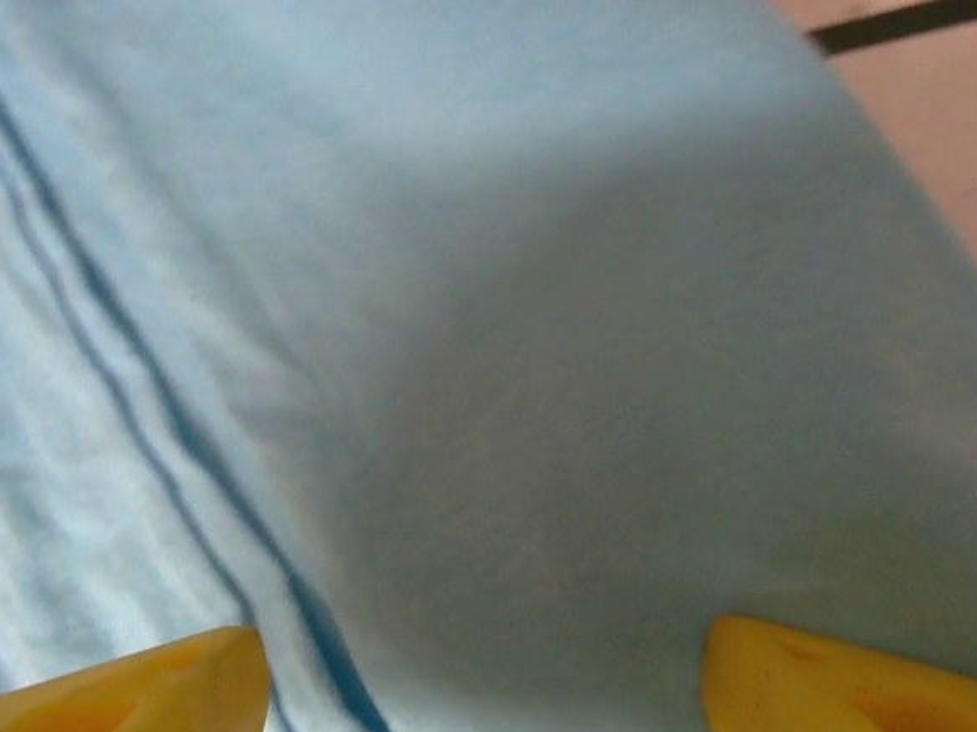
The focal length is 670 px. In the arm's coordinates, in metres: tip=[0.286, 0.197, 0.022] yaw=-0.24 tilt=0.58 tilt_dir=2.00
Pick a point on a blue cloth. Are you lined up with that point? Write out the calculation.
Blue cloth: pixel (472, 347)
Where the gripper would land: (508, 635)
Offset right in the picture ~ -0.006 m
Offset up in the picture ~ 0.044 m
Picture right, in the arm's axes = (cos(yaw), sin(yaw)) = (cos(-0.24), sin(-0.24)) = (0.971, -0.238)
Picture up, in the arm's axes = (-sin(yaw), cos(yaw)) = (0.238, 0.971)
Move = offset right * picture right + offset up * picture up = -0.006 * (0.971, -0.238) + 0.044 * (0.238, 0.971) = (0.005, 0.044) m
New position = tip + move = (0.286, 0.197) + (0.005, 0.044) = (0.291, 0.241) m
Distance to move = sqrt(0.005**2 + 0.044**2) = 0.044 m
Lined up (within 0.02 m)? 0.044 >= 0.02, so no
